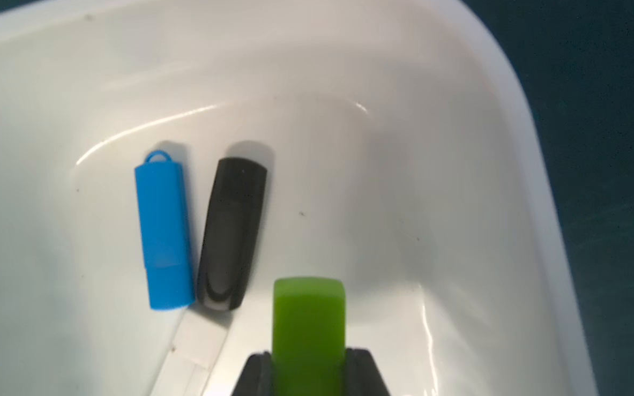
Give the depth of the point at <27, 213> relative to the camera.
About 4.8 in.
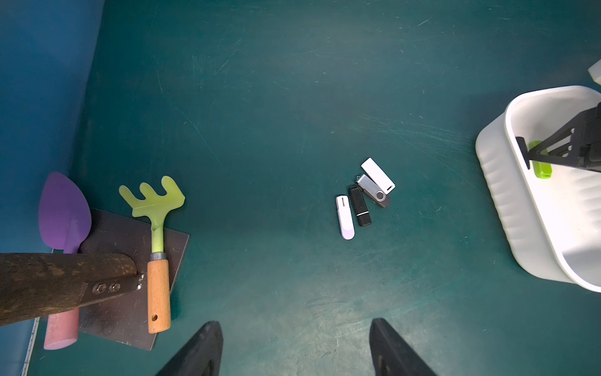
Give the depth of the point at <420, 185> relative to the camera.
About 12.5 in.
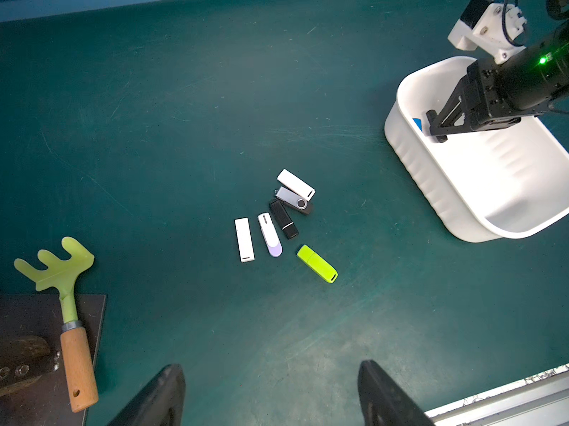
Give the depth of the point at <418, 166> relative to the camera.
About 13.6 in.
